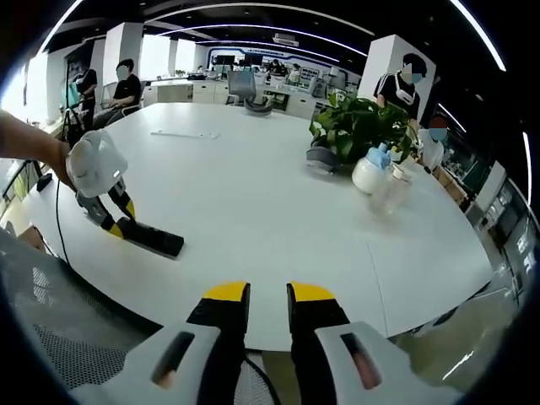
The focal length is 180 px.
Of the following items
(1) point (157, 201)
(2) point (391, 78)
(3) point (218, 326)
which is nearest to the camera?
(3) point (218, 326)

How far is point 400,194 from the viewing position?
1.162ft

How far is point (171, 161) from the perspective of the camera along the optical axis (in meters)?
0.451

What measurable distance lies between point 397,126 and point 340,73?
525.3 centimetres

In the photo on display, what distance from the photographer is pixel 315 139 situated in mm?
602

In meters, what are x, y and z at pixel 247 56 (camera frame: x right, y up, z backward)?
(-0.624, 4.288, -3.935)

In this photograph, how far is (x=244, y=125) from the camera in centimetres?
76.9

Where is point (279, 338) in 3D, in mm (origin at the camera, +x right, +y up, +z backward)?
(15, -184, -188)

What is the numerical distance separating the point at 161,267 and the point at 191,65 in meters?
6.085

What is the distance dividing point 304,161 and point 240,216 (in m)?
0.336

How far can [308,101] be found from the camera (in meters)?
2.388

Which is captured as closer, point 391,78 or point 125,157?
point 125,157

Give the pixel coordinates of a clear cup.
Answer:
[391, 192]

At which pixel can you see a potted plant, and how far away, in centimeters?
[359, 126], 44.4 centimeters

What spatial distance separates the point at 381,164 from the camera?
42.0 cm

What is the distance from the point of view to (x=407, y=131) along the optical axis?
44.0cm

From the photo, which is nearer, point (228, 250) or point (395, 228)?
point (228, 250)

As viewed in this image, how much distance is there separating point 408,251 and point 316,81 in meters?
3.337

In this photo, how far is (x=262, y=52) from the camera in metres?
3.854

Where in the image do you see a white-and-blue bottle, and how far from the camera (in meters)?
[371, 173], 0.447 meters
